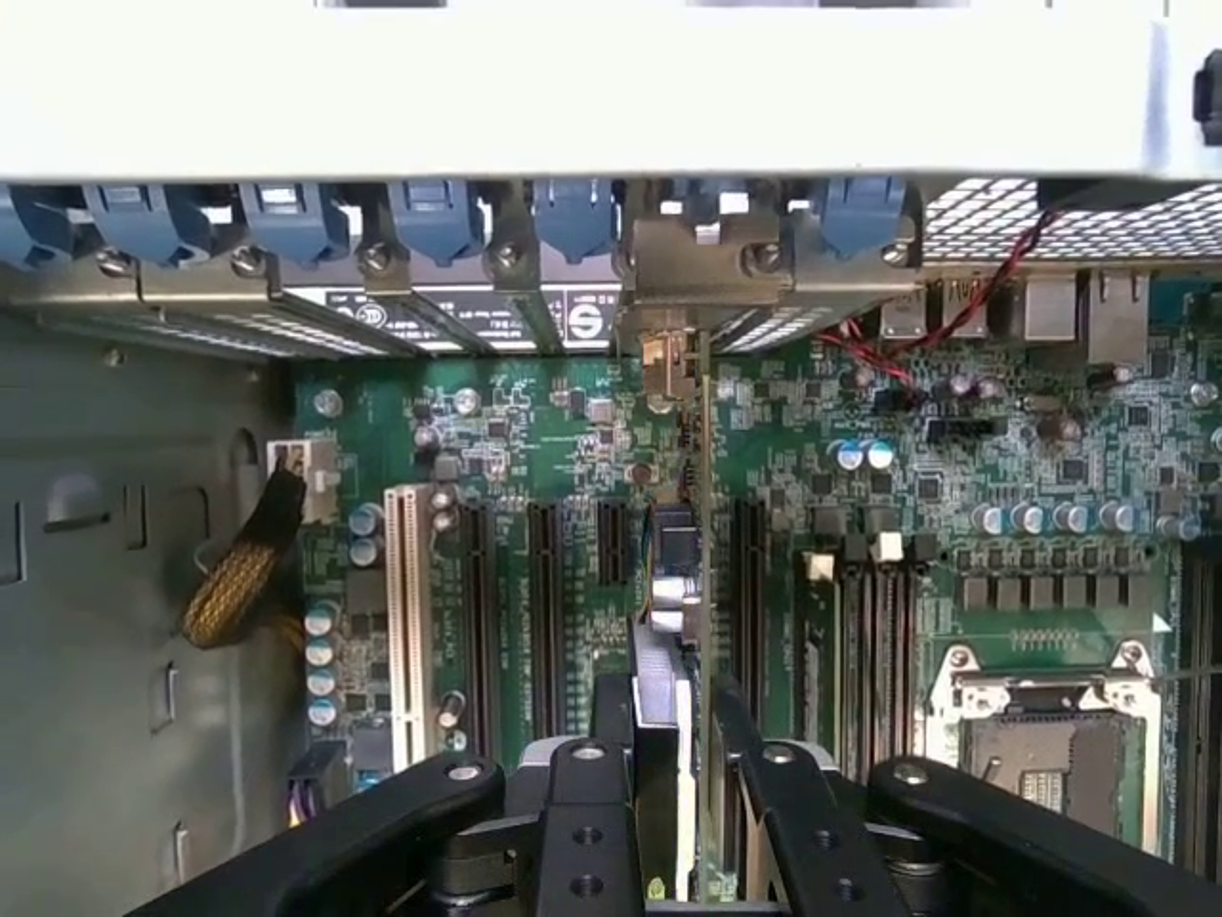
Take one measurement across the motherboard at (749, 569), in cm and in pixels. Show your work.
Real span ≈ 27.6 cm
Opposite edges: (304, 569), (1184, 569)
Span in pixels = 1184 - 304 = 880 px
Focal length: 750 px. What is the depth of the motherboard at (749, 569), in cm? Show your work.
Depth = focal length · real span / span in pixels = 750 · 27.6 / 880 = 23.5 cm
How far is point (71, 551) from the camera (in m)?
0.141
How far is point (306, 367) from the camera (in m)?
0.227
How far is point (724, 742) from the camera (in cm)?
11.7
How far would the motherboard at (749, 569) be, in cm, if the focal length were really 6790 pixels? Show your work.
Depth = focal length · real span / span in pixels = 6790 · 27.6 / 880 = 213.0 cm
